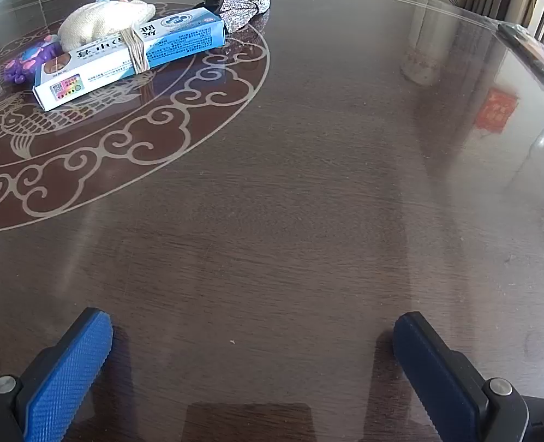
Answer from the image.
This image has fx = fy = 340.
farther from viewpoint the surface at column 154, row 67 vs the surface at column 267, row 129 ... the surface at column 154, row 67
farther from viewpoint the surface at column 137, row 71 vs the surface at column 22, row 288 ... the surface at column 137, row 71
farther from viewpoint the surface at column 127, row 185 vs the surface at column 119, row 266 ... the surface at column 127, row 185
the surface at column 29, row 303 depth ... 0.109 m
